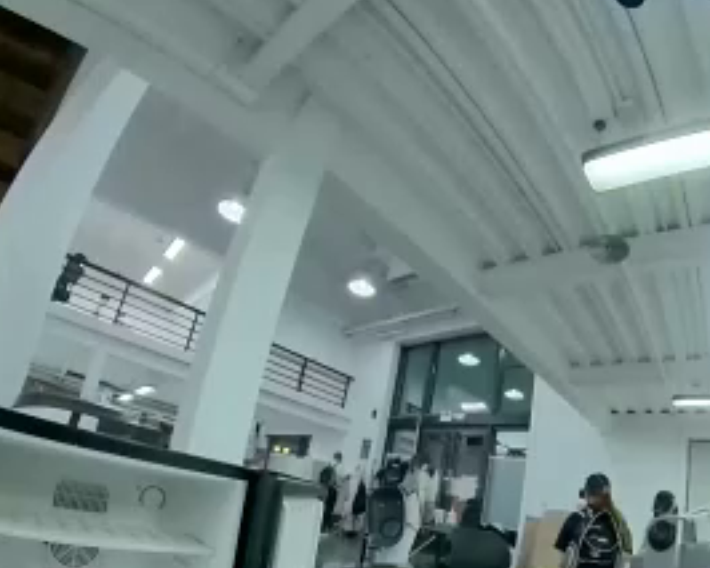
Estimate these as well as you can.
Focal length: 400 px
1. Would you say the surface at (473, 300) lies more than 4 ft from where the camera is?
yep
2. Tell me the distance from the viewpoint to the surface at (612, 217).
about 7.1 ft
3. Of the surface at (308, 166) and the surface at (519, 225), which one is farther from the camera?
the surface at (519, 225)
4. camera to the surface at (89, 356) longer than camera to the surface at (193, 489)?
yep
5. What depth does the camera see the surface at (372, 97) at?
about 6.7 ft
6. Calculate the distance from the surface at (89, 356) to the surface at (612, 217).
about 20.1 ft
